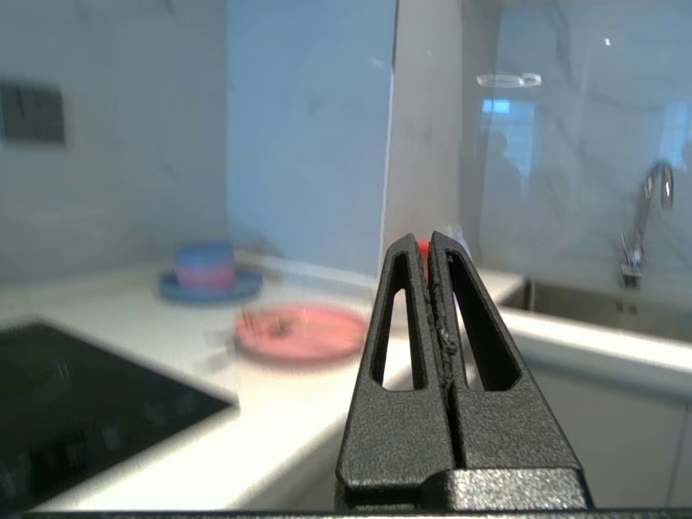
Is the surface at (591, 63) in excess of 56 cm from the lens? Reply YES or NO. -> YES
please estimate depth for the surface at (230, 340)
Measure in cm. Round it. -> about 70 cm
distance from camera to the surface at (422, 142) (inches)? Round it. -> about 39 in
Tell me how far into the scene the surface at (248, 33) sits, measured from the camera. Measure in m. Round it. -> about 1.00 m
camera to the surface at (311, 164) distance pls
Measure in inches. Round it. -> about 38 in
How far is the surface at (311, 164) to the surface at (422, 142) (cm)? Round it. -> about 24 cm
